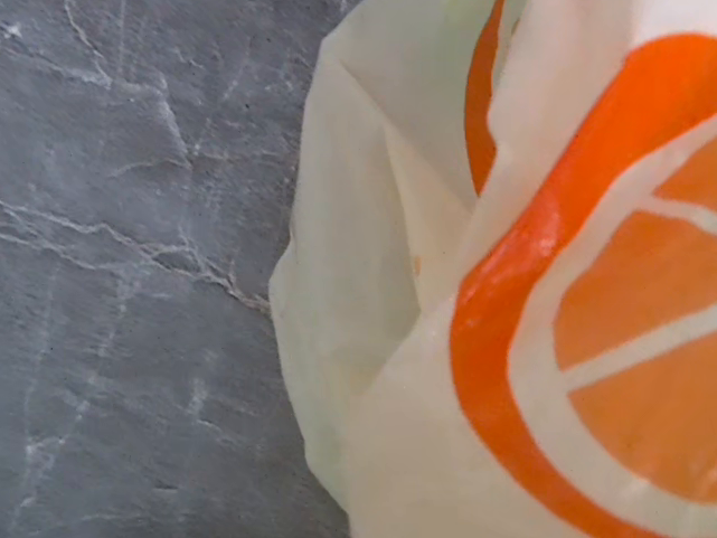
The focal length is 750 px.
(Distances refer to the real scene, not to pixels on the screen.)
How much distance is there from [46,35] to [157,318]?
5.3 centimetres

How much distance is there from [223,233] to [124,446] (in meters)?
0.041

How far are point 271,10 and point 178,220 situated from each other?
0.046m

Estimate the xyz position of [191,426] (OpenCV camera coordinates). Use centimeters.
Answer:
(-3.0, 2.7, 14.0)

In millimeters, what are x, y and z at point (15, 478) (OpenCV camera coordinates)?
(-57, 34, 133)

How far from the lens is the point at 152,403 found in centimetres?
14.0

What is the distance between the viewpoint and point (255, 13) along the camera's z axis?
16.0cm

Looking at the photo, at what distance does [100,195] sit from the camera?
146mm

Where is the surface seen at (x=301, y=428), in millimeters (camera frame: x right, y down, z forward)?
(-10, 29, 144)

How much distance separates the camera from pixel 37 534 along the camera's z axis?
13.2cm

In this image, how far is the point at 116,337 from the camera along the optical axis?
141mm

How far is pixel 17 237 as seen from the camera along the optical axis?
0.464ft

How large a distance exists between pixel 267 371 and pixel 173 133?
1.81 inches

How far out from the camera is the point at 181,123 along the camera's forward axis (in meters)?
0.152

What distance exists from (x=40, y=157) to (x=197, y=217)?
0.093 feet

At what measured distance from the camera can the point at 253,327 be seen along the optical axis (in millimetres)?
146

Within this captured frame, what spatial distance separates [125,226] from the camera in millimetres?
145

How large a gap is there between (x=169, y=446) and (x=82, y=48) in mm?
71
